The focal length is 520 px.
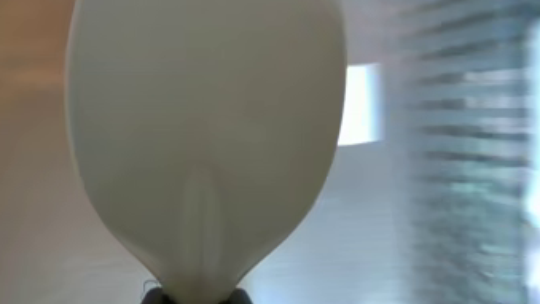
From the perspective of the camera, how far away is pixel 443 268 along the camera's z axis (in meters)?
0.340

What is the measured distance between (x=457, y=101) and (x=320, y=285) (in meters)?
0.140

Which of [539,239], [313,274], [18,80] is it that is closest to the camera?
[18,80]

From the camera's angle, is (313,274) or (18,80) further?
(313,274)

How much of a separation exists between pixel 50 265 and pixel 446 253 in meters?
0.240

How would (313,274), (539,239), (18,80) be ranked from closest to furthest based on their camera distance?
(18,80)
(313,274)
(539,239)

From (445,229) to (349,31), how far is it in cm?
13.5

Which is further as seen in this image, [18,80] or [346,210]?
[346,210]

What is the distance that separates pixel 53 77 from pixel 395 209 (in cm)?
21.9

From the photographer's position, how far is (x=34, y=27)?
0.910 ft

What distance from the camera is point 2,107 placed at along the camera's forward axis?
0.906 feet

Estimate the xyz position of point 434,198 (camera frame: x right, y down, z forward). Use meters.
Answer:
(0.098, 0.028, 0.335)

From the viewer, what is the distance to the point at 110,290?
0.297 metres

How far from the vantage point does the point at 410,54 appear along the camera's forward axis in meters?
0.325

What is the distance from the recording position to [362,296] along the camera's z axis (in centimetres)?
33.1

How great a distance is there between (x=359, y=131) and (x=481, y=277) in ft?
0.396

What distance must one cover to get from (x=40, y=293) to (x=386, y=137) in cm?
22.5

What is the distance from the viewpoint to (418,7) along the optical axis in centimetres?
32.5

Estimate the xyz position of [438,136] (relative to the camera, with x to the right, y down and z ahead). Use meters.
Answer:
(0.100, -0.010, 0.332)

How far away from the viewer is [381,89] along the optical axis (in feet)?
1.062

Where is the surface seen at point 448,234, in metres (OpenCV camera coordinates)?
(0.107, 0.050, 0.339)

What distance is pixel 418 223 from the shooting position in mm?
334

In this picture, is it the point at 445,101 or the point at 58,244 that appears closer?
the point at 58,244
